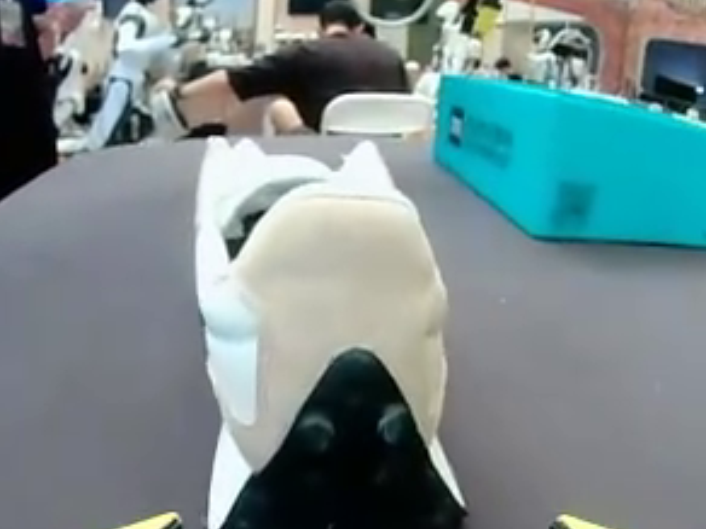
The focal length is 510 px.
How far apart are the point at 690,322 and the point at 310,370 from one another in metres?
0.340

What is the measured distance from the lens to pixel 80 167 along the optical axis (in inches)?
30.26

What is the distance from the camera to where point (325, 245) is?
124mm

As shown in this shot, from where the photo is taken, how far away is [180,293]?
34.0 cm

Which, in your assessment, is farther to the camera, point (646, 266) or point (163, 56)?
point (163, 56)

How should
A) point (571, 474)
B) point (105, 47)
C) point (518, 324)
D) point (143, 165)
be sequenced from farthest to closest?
point (105, 47)
point (143, 165)
point (518, 324)
point (571, 474)

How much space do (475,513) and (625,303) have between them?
0.826ft

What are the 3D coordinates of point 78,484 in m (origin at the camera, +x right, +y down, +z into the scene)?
(-0.117, 0.088, 0.176)

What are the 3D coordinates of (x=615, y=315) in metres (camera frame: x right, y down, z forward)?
(0.190, 0.032, 0.334)

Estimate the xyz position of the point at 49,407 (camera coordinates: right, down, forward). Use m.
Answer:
(-0.156, 0.067, 0.220)

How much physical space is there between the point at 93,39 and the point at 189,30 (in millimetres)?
1117

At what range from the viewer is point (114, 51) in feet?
8.924

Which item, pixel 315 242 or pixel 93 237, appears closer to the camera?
pixel 315 242

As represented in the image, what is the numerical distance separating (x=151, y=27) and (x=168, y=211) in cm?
284.8

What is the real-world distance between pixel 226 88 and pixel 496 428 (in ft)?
6.310

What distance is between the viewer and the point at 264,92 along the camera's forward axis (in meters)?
1.882

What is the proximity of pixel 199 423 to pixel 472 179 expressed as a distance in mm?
498

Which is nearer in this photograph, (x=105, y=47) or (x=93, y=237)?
(x=93, y=237)

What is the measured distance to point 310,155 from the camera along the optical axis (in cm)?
79.5

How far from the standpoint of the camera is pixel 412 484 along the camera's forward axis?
135 millimetres

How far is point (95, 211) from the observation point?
52.5cm

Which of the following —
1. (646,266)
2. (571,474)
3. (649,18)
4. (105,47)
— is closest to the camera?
(571,474)

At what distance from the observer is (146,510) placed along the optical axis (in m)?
0.168
